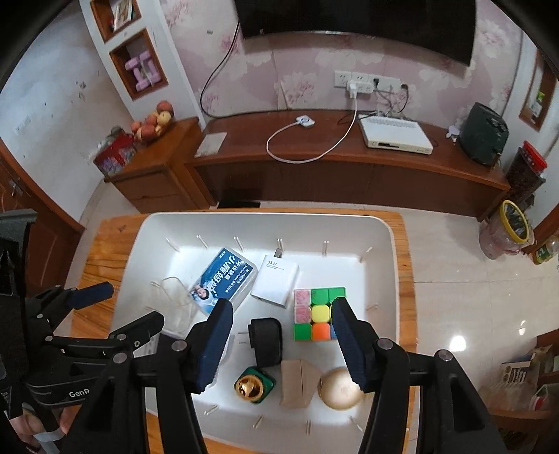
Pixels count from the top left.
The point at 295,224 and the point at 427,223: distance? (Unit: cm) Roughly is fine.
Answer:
107
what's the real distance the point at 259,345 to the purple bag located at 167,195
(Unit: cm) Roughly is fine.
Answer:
no purple bag in this image
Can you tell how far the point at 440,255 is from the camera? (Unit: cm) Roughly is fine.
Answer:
89
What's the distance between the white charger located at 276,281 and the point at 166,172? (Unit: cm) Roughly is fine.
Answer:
81
